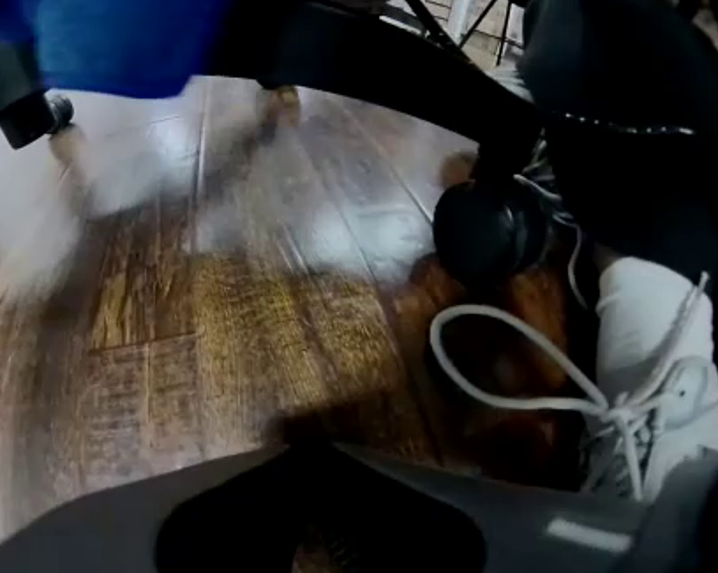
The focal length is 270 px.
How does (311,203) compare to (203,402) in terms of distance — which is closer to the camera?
(203,402)

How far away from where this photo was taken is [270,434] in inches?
3.87

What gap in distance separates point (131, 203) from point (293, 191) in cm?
13.4

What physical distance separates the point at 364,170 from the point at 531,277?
16.1 centimetres

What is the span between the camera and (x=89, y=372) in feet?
0.293

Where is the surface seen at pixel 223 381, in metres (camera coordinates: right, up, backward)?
(-0.062, -0.044, -0.107)

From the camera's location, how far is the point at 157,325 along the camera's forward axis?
0.375 ft

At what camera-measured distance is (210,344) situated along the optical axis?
0.116 m

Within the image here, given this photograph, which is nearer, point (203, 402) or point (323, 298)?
point (203, 402)

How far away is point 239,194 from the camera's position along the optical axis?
185 mm

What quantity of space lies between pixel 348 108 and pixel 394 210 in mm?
219

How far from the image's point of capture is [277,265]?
15.2 cm

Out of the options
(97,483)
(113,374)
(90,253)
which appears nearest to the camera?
(97,483)

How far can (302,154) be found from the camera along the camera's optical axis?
0.234m

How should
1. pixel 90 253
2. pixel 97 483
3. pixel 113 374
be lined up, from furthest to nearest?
pixel 90 253 > pixel 113 374 > pixel 97 483

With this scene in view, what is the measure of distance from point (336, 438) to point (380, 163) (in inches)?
9.09

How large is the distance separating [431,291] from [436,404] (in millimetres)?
67

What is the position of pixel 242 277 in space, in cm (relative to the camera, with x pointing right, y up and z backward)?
(-6.6, 0.6, -14.2)

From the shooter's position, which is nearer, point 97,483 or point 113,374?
point 97,483

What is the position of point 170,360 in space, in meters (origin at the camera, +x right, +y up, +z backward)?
(-0.091, -0.035, -0.106)

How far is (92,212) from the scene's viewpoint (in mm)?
152

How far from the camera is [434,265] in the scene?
17.6 centimetres

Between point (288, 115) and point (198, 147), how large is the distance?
0.118m
